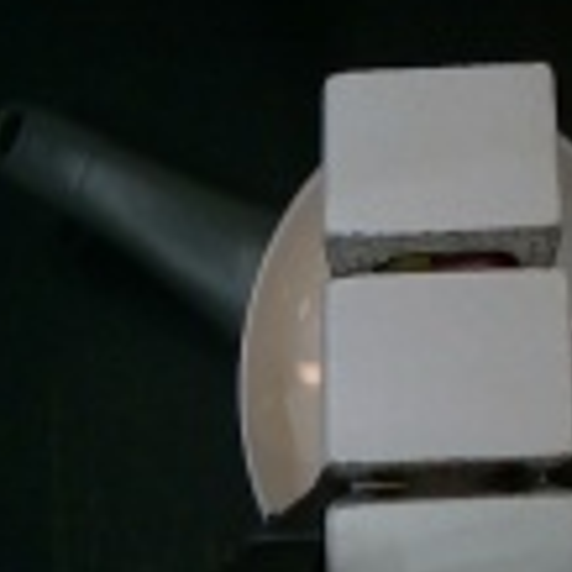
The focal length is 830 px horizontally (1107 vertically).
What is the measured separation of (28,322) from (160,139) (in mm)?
71

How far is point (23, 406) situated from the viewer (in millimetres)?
320

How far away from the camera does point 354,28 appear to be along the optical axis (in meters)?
0.330

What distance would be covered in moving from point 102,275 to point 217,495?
3.13 inches

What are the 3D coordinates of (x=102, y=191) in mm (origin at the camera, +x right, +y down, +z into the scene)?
(-63, -24, 309)

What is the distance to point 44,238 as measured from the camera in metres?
0.336

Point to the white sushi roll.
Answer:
(459, 375)

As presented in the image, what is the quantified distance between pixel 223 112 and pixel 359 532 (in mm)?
238

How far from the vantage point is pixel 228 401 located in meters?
0.303

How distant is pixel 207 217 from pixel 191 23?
0.077 meters

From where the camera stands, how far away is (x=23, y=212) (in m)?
0.341

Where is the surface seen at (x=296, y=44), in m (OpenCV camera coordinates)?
(0.005, -0.071, 0.333)

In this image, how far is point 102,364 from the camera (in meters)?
0.318

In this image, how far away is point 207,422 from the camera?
0.303 meters

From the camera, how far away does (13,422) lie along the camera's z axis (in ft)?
1.048
